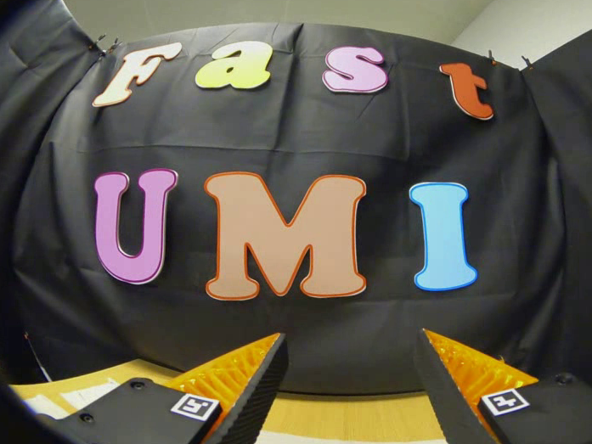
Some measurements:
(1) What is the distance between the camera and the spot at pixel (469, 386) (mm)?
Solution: About 77 mm.
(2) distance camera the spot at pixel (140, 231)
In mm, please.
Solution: I'd say 608 mm.
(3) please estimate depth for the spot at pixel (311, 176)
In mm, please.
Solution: Somewhere near 643 mm.
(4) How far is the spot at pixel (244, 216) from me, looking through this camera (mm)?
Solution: Close to 621 mm.
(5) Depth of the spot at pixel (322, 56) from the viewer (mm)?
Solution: Approximately 753 mm.
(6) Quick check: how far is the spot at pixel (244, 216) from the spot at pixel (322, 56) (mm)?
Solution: ~650 mm
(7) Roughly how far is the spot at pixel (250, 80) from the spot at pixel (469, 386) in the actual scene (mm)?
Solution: About 885 mm apart.
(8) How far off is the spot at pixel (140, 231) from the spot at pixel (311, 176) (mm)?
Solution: Somewhere around 457 mm.
